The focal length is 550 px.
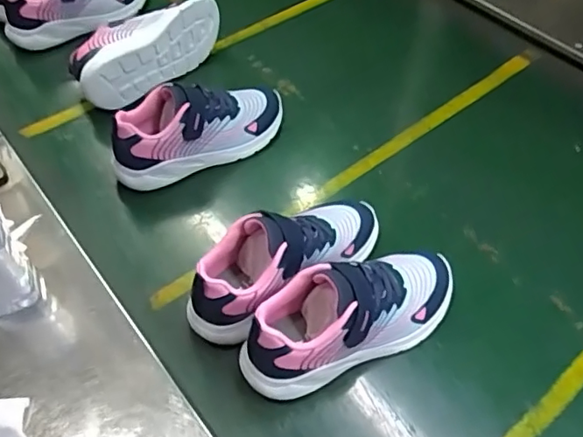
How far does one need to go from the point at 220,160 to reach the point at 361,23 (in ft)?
1.344

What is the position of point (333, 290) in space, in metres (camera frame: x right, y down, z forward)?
(0.040, 0.069, 0.523)

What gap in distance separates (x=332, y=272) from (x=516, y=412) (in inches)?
9.11

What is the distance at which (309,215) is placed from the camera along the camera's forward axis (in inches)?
24.40

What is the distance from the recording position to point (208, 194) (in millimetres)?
754

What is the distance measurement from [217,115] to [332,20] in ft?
1.226

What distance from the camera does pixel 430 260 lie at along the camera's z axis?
59.7 centimetres

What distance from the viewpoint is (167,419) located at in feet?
1.662

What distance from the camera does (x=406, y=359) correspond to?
570mm

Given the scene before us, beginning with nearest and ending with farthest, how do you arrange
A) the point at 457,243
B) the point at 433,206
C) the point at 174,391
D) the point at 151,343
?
the point at 174,391
the point at 151,343
the point at 457,243
the point at 433,206

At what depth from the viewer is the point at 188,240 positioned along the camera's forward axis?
26.32 inches

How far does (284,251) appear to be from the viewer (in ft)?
1.771

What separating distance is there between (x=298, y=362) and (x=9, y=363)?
0.947ft

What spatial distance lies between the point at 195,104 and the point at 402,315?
0.353m

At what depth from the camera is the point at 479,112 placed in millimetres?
820

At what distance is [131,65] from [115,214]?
22.0cm

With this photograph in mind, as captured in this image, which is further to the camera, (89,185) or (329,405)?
(89,185)

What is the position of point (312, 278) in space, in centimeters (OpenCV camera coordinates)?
(2.0, 5.7, 52.4)

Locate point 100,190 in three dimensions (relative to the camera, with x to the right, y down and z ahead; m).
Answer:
(-0.249, -0.037, 0.712)

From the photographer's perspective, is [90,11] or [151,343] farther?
[90,11]

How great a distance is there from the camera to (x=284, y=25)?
931 mm

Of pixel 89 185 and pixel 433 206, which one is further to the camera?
pixel 433 206

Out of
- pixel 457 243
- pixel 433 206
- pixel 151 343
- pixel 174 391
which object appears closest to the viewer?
pixel 174 391
